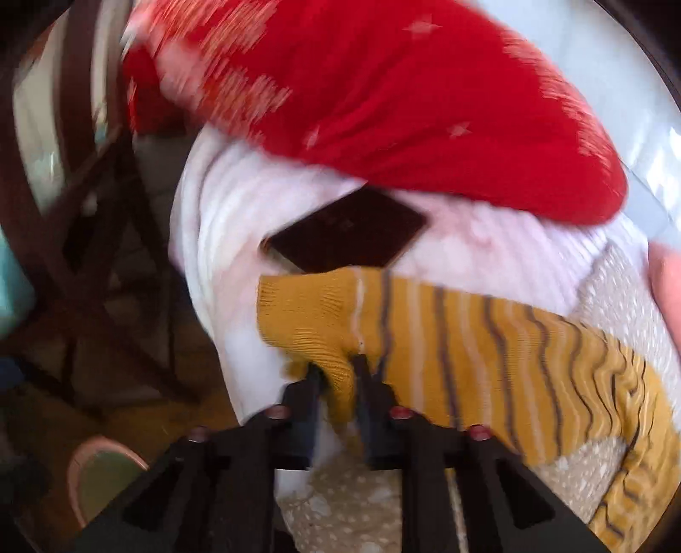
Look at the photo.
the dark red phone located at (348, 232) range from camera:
0.169 meters.
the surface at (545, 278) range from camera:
0.177 meters.
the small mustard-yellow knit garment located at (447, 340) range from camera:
0.135 meters.
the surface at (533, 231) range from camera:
0.220 meters.
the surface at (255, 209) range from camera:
0.187 meters.
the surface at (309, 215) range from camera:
0.175 meters.
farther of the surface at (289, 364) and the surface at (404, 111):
The surface at (404, 111).
